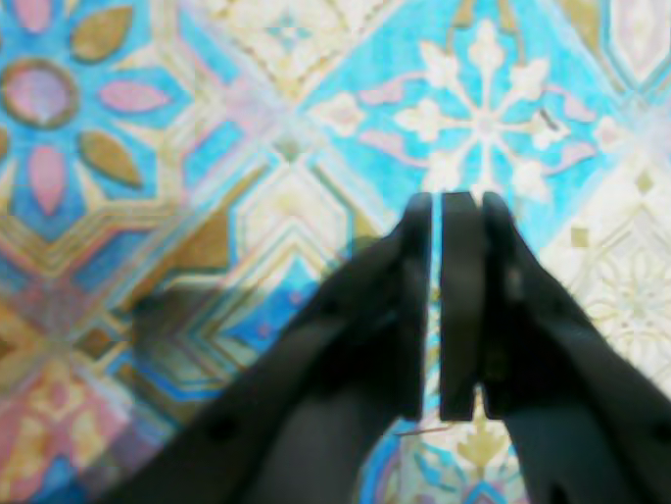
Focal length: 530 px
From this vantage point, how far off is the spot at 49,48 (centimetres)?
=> Approx. 16.1 centimetres.
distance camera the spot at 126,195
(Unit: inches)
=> Approx. 6.5 inches.
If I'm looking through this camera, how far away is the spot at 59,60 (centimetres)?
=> Approx. 16.1 centimetres.
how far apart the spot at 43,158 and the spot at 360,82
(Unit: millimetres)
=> Approx. 89 millimetres.
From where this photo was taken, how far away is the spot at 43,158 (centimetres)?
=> Approx. 16.2 centimetres.
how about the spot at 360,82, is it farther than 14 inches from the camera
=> Nope.
